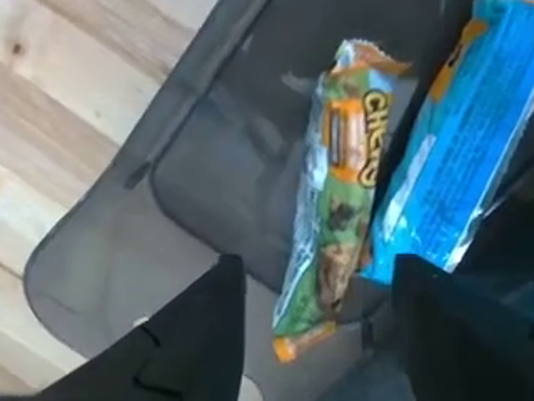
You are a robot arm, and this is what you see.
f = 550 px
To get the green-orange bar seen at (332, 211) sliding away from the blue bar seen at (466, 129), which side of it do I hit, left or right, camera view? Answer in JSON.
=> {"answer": "right"}
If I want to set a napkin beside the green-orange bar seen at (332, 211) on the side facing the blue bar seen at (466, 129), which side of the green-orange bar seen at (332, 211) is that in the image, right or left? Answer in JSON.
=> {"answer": "right"}
